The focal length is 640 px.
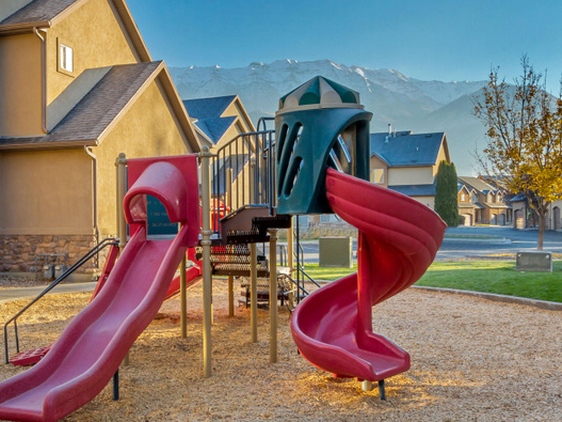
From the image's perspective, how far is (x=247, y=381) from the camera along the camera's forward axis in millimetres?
7656

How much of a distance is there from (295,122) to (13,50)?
43.8 feet

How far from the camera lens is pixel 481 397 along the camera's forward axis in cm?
709

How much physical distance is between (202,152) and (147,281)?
5.81 feet

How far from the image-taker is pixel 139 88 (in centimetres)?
1923

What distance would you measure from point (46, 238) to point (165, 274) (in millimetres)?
11354

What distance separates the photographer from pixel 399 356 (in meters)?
7.31

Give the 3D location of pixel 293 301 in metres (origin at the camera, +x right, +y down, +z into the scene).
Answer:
(0.23, 1.82, 12.85)

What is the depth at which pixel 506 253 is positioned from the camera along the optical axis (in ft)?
102

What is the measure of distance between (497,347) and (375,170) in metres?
59.9

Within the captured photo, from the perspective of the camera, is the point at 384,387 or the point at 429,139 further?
the point at 429,139

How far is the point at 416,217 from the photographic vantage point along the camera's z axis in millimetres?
6712

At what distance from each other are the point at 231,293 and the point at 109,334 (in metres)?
5.48

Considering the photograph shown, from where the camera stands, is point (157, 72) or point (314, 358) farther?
point (157, 72)

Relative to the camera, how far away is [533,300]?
13.7m

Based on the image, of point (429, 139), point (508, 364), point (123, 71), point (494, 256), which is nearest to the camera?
point (508, 364)

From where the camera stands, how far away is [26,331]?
33.9 ft

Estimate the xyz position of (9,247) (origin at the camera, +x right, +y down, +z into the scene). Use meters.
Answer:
(-7.88, 1.05, 17.56)

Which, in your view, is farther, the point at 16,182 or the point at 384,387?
the point at 16,182

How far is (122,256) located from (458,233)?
154 feet

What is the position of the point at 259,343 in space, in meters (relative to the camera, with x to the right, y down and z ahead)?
(-0.35, 2.07, 9.93)

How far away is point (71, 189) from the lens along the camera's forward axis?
17.1 metres

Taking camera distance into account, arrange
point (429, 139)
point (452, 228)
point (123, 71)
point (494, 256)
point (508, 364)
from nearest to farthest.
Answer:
1. point (508, 364)
2. point (123, 71)
3. point (494, 256)
4. point (452, 228)
5. point (429, 139)
